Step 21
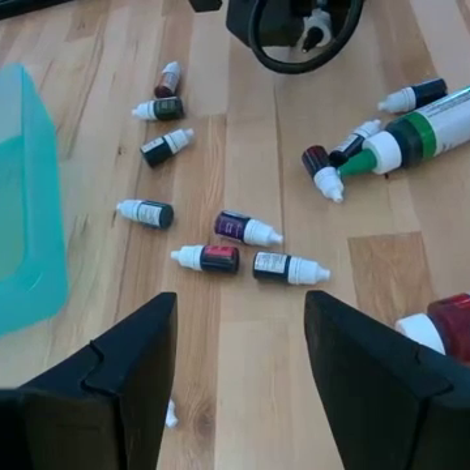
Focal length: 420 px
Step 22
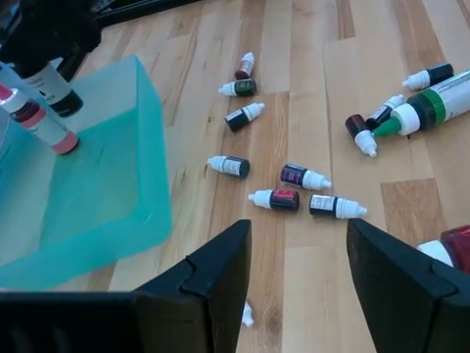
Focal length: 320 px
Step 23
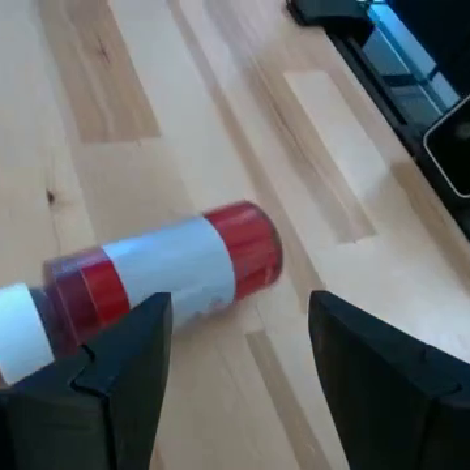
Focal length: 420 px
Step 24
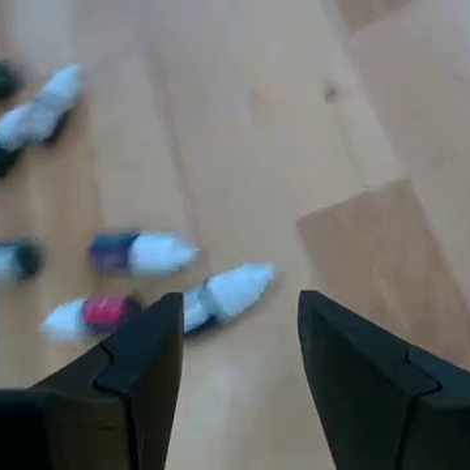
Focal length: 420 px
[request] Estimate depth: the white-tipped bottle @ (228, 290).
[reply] Close to 16 cm.
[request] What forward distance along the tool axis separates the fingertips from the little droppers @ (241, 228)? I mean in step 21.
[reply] Roughly 18 cm.
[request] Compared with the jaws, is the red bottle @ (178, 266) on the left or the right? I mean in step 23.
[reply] Left, I think.
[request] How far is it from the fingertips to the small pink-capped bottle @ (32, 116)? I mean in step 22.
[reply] roughly 42 cm
